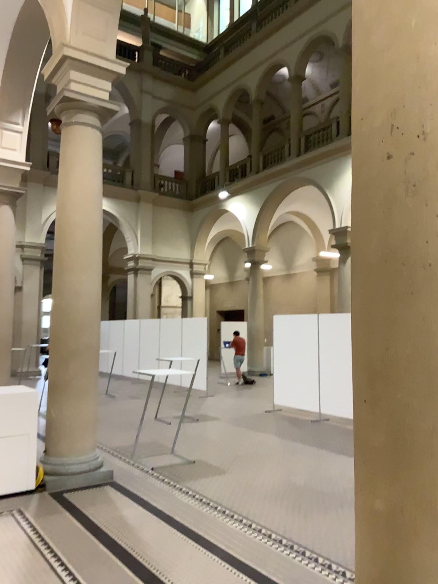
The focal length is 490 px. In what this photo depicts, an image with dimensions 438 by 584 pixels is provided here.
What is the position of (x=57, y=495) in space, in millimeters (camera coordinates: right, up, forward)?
(-1502, -1953, 4551)

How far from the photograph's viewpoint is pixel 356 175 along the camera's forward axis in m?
2.05

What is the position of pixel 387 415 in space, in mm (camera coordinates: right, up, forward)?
(640, -488, 1839)

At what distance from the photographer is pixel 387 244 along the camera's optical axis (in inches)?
74.6

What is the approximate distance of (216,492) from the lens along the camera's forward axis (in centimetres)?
466

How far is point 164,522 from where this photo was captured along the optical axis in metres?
3.98

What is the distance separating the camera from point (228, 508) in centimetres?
427

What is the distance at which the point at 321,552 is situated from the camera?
3.51 meters

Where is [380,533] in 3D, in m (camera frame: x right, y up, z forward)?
(0.61, -0.93, 1.83)

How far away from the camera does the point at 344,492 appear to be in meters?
4.66

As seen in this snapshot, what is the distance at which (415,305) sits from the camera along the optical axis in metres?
1.76

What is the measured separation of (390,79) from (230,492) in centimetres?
394

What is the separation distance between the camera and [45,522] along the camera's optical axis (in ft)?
12.9

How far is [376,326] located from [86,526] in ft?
10.2

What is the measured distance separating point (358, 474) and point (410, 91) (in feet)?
4.94
